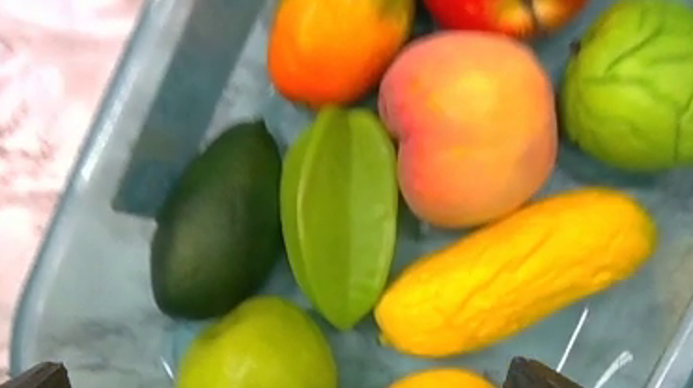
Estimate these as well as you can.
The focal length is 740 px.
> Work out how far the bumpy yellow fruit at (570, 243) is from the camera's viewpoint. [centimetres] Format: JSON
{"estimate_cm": 29.7}
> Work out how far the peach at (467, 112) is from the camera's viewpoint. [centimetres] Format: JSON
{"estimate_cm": 28.0}
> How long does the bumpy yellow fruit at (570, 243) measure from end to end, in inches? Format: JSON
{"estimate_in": 4.7}
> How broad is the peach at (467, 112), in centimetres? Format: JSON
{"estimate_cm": 6.3}
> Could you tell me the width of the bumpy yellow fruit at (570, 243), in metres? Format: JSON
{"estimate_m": 0.044}
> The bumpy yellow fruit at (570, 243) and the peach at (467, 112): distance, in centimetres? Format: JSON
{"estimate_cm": 6.9}
